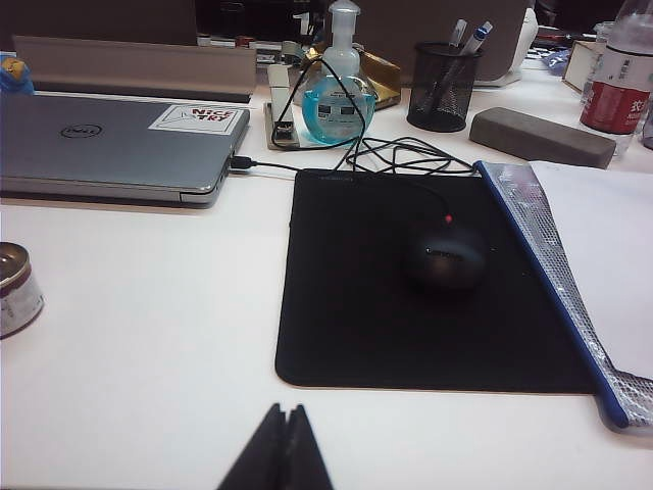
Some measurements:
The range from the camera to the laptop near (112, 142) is 19.0 inches.
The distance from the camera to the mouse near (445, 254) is 13.3 inches.
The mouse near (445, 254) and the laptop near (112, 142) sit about 14.1 inches from each other.
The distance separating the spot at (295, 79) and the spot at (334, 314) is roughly 22.0 inches.
